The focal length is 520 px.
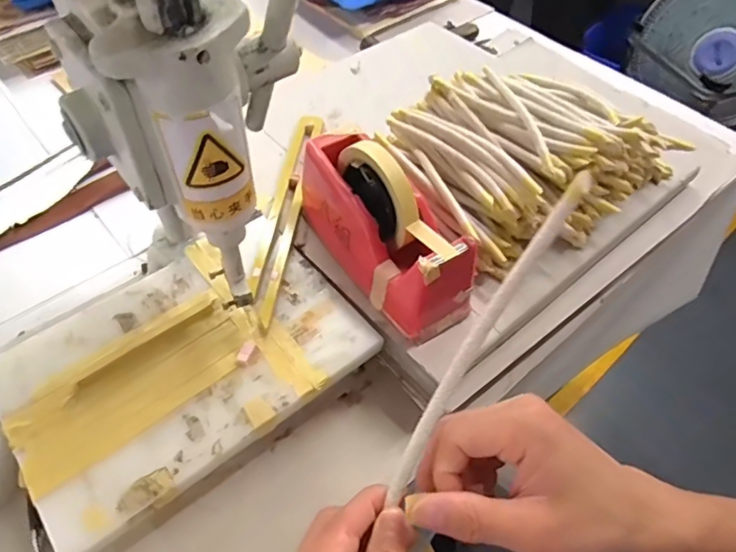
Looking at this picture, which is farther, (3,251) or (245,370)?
(3,251)

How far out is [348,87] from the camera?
0.70 m

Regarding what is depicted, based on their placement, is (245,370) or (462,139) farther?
(462,139)

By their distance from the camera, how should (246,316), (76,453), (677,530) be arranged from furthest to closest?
(246,316)
(76,453)
(677,530)

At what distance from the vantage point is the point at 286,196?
0.57 metres

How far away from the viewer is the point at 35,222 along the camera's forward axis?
0.61 metres

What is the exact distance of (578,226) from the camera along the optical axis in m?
0.54

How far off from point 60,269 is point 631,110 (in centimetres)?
76.4

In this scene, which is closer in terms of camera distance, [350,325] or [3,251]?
[350,325]

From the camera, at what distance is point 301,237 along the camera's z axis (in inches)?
21.46

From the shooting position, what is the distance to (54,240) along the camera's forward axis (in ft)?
1.96

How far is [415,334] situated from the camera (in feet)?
1.54

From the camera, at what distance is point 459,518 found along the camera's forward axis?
265 millimetres

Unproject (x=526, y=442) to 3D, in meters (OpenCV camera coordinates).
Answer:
(0.081, 0.085, 0.270)

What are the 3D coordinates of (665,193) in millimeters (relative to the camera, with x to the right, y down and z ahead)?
(338, -93, 616)

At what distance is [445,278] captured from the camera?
1.474 ft

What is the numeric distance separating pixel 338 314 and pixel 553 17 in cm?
157.3

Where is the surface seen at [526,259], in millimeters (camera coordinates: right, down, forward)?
(85, -8, 286)

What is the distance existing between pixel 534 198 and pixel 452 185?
86 mm

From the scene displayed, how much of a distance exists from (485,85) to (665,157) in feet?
0.75

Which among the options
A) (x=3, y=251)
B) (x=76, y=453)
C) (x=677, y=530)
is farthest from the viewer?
(x=3, y=251)

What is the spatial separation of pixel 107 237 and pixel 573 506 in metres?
0.56

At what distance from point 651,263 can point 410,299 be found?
57.6 cm
